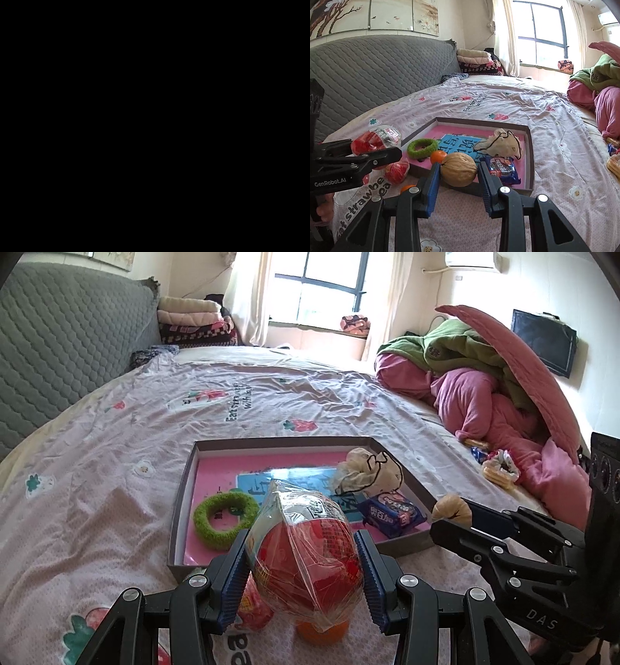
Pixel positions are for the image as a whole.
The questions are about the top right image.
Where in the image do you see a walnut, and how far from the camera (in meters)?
[458,168], 0.104 meters

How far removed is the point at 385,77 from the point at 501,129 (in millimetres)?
878

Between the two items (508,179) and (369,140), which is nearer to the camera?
(369,140)

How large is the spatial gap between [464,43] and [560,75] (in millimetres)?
2233

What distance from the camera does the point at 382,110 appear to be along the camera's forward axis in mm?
607

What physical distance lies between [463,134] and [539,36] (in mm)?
3620

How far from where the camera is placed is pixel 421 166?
0.852 ft

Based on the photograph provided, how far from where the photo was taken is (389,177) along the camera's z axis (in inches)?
7.47

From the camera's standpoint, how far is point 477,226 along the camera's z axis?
0.14 metres

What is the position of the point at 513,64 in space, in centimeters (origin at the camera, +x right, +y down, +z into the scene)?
(97.9, -122.5, 224.2)

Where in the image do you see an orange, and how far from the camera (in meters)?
(438,155), 0.244 meters

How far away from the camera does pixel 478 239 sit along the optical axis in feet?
0.40

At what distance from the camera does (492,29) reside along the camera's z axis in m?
2.09

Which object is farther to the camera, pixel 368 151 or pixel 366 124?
pixel 366 124

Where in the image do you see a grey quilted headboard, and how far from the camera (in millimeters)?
(366,74), 600 millimeters

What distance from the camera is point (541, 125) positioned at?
0.39 meters

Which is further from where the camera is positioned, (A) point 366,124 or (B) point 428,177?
(A) point 366,124

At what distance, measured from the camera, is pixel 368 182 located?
0.655 ft

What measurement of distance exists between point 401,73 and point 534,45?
3270 millimetres

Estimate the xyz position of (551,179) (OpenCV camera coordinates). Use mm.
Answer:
(171, 101, 196)
